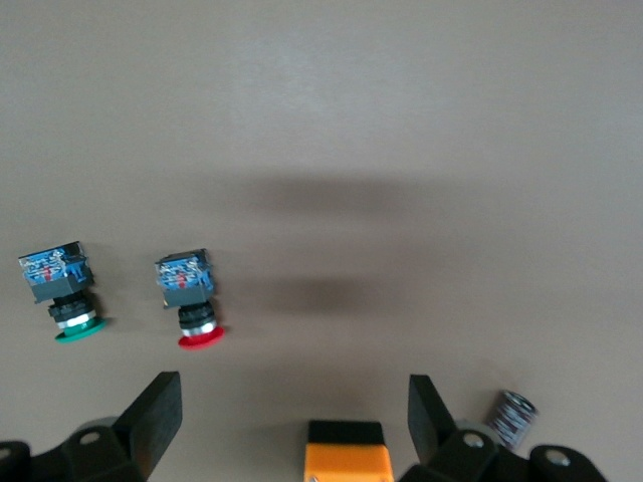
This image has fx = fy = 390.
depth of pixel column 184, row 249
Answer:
About 33.0 cm.
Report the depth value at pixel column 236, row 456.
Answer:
Depth: 38.6 cm.
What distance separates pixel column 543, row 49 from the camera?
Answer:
Estimated at 28.8 cm.
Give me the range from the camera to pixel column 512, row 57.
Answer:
The depth is 28.9 cm.
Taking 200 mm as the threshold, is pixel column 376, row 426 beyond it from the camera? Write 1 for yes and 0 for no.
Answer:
1
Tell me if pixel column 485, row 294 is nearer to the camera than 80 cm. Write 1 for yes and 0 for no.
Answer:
1
